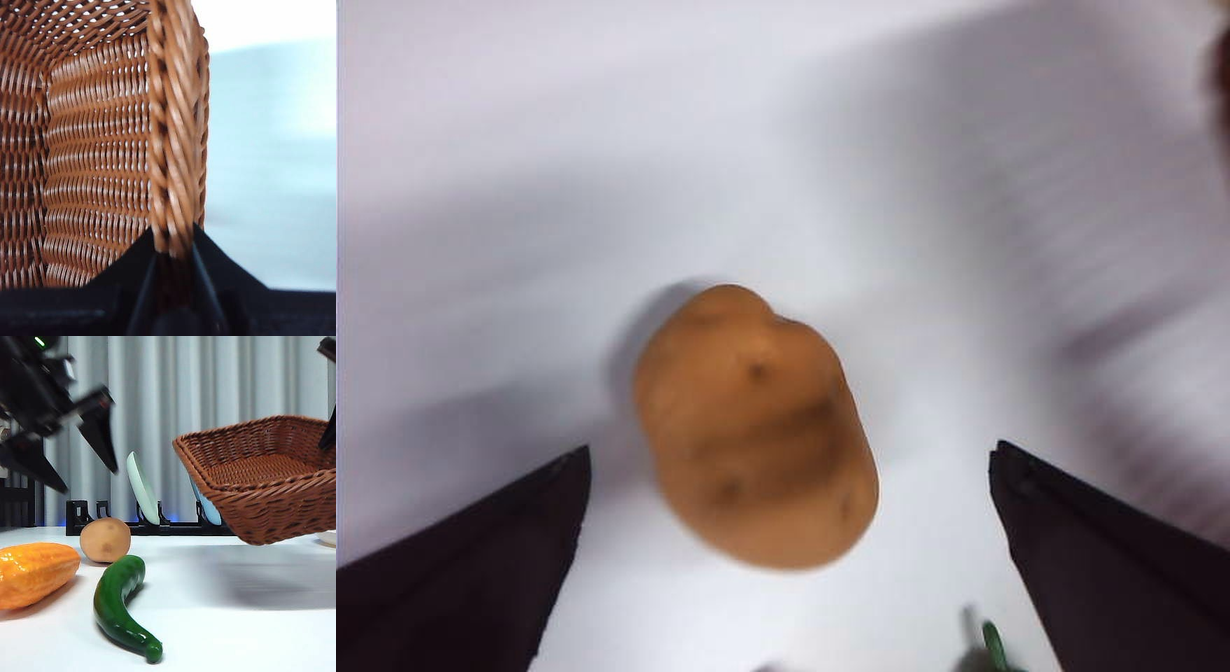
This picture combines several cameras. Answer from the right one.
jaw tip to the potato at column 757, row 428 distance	5.9cm
